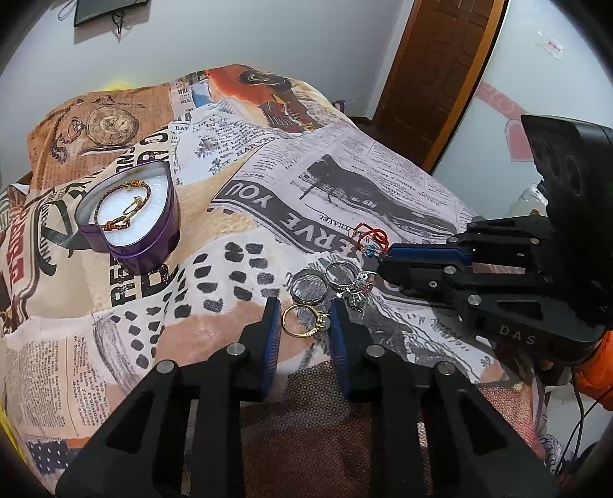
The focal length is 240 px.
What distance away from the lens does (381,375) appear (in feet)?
0.213

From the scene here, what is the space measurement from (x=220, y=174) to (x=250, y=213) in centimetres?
8.9

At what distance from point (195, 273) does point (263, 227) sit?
53mm

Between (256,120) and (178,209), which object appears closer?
(178,209)

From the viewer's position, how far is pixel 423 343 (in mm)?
104

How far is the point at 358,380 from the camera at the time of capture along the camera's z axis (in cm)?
6.8

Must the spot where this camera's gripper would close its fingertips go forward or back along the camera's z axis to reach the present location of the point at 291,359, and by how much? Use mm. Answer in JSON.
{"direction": "back", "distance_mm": 32}

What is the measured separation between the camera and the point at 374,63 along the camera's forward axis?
4.930 ft

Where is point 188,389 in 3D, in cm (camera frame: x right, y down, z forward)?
(-4.0, 4.8, 6.1)

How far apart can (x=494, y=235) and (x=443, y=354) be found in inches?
3.38

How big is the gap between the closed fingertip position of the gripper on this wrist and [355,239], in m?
0.060

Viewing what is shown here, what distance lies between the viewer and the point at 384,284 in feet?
0.452

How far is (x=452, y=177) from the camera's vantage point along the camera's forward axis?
1026 millimetres

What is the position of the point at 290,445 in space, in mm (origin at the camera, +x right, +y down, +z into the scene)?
(-6, 78, 68)

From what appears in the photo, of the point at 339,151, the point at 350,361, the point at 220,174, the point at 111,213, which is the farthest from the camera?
the point at 339,151

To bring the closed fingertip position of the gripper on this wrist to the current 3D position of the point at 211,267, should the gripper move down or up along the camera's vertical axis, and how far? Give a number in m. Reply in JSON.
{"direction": "up", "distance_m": 0.023}

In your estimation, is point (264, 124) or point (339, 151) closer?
point (339, 151)

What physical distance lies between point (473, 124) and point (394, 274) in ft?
3.863

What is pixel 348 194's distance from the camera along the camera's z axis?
0.687 ft

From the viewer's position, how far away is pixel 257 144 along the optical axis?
22.8 cm

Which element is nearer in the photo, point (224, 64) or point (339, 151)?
point (339, 151)

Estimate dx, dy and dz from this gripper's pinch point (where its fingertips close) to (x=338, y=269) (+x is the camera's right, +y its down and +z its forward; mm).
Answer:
(19, -21, 10)

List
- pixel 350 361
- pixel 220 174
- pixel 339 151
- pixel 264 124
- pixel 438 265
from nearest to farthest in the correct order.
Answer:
pixel 350 361 < pixel 438 265 < pixel 220 174 < pixel 339 151 < pixel 264 124

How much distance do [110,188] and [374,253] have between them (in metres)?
0.237

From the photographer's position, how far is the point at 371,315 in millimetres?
121

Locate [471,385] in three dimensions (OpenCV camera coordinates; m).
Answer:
(0.054, 0.045, 0.053)

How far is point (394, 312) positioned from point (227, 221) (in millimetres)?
117
